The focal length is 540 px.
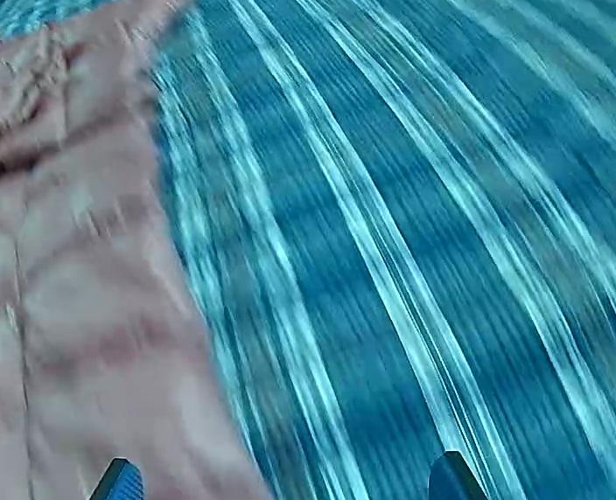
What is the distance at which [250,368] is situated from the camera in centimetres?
15.2

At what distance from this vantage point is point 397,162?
20.0 centimetres

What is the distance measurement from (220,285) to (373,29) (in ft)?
0.599

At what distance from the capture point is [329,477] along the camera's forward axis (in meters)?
0.125

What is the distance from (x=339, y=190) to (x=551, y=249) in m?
0.077

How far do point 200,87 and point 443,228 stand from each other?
163mm

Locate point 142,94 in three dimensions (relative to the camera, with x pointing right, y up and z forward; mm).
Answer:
(-86, 85, 272)

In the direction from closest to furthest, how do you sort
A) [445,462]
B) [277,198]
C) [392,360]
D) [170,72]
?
[445,462] → [392,360] → [277,198] → [170,72]

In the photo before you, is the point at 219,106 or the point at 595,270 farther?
the point at 219,106

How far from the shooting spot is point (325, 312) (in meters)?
0.160

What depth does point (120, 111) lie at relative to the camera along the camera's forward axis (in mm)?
257

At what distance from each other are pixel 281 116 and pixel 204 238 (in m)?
0.075

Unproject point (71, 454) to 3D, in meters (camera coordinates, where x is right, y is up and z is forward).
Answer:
(-0.067, -0.056, 0.136)

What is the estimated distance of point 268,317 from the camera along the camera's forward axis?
163 mm

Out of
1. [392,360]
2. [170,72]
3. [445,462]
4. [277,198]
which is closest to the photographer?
[445,462]

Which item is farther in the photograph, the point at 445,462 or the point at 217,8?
the point at 217,8

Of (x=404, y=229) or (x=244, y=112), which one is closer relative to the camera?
(x=404, y=229)

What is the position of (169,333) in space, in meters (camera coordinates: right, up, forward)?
(-0.043, -0.025, 0.162)

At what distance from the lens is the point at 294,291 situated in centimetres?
16.7

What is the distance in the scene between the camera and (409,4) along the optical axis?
29.9cm

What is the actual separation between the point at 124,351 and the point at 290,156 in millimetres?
101

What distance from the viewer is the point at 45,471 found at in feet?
0.437
